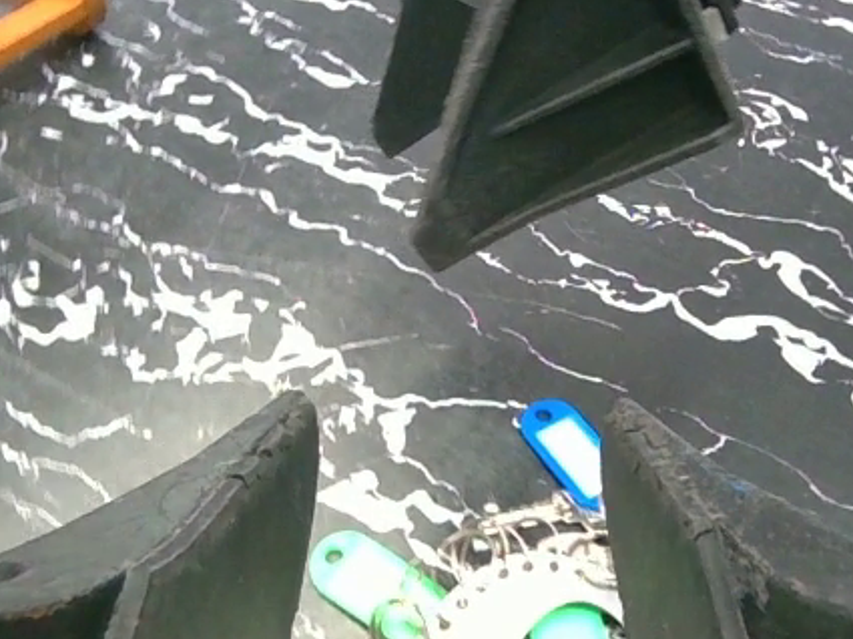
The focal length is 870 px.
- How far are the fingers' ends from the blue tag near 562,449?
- Roughly 15.7 cm.
